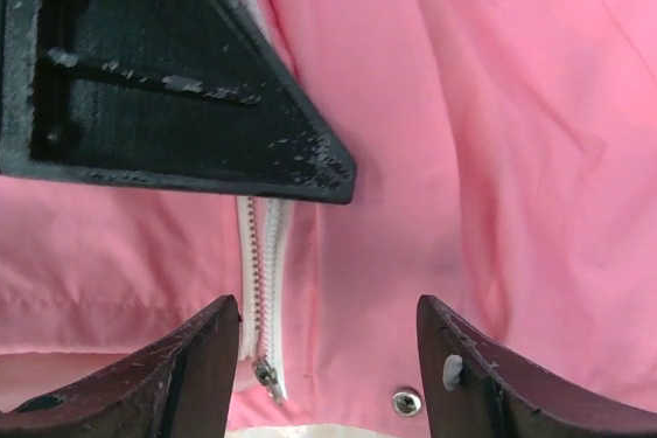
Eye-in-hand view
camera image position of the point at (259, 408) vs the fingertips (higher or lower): lower
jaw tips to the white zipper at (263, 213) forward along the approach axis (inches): 2
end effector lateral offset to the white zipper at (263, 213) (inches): left 1
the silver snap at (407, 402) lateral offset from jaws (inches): right 1
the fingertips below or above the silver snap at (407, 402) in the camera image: above
